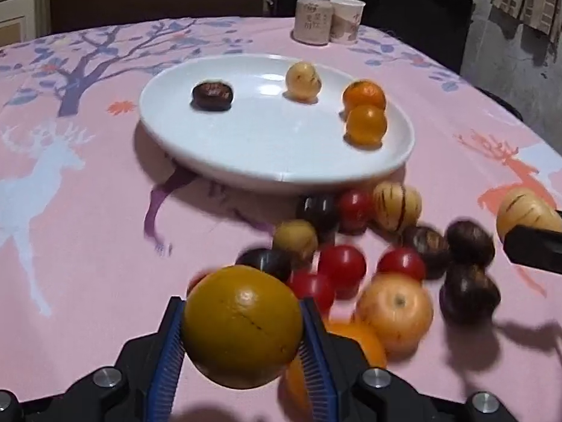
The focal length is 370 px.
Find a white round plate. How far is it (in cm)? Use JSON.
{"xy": [246, 146], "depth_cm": 32.0}
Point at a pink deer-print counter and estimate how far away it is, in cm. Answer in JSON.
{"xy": [5, 302], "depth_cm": 18.8}
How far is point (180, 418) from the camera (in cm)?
15.6
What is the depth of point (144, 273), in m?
0.221
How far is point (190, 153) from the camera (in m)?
0.250
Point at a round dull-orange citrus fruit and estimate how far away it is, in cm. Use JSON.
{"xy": [243, 327], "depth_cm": 9.5}
